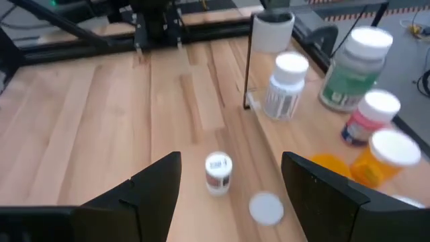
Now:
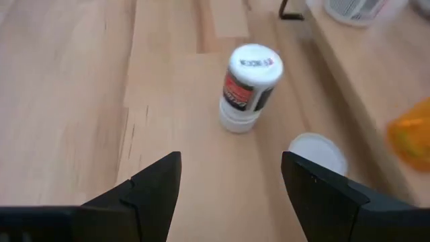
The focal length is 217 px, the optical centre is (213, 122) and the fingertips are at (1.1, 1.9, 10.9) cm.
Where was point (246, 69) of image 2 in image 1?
[213, 169]
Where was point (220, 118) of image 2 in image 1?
[207, 189]
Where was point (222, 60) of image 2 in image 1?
[207, 147]
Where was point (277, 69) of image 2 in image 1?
[229, 166]
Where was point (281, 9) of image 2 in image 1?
[243, 104]
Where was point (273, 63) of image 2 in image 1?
[226, 162]
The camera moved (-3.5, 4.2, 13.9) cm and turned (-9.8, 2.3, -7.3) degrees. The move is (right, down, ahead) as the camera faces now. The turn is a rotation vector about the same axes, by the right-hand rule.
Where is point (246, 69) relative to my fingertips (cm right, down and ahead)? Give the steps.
Match in image 1: (213, 169)
Lens distortion: small
With the camera's turn undone = (213, 169) rotated by (9.8, -2.3, 7.3) degrees = (201, 130)
Disparity in y = 130 - 69 = 61 px
Pixels from centre = 130 - 122 = 8 px
Depth = (focal length * move down - pixels from centre * move ahead) / disparity = (217 * 4.2 - 8 * 13.9) / 61 = (911.4 - 111.2) / 61 = 800.2 / 61 = 13.1 cm
Right of the camera = (x - centre x) * depth / focal length = (246 - 213) * 13.1 / 217 = 2.0 cm
Down from the camera = (y - centre y) * depth / focal length = (69 - 122) * 13.1 / 217 = -3.2 cm
Offset = (right, down, depth) - fingertips = (2.0, -3.2, 13.1) - (1.1, 1.9, 10.9) = (0.9, -5.1, 2.2) cm
Would the fingertips close on that exact spot? no
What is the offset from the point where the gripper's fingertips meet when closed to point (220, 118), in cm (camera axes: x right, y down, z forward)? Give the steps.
Match in image 1: (207, 189)
Lens distortion: small
With the camera's turn undone = (207, 189) rotated by (9.8, -2.3, 7.3) degrees = (193, 148)
Disparity in y = 148 - 118 = 30 px
Pixels from centre = 148 - 122 = 26 px
Depth = (focal length * move down - pixels from centre * move ahead) / disparity = (217 * 4.2 - 26 * 13.9) / 30 = (911.4 - 361.4) / 30 = 550 / 30 = 18.3 cm
Right of the camera = (x - centre x) * depth / focal length = (220 - 213) * 18.3 / 217 = 0.6 cm
Down from the camera = (y - centre y) * depth / focal length = (118 - 122) * 18.3 / 217 = -0.3 cm
Offset = (right, down, depth) - fingertips = (0.6, -0.3, 18.3) - (1.1, 1.9, 10.9) = (-0.5, -2.2, 7.4) cm
Would the fingertips close on that exact spot? no
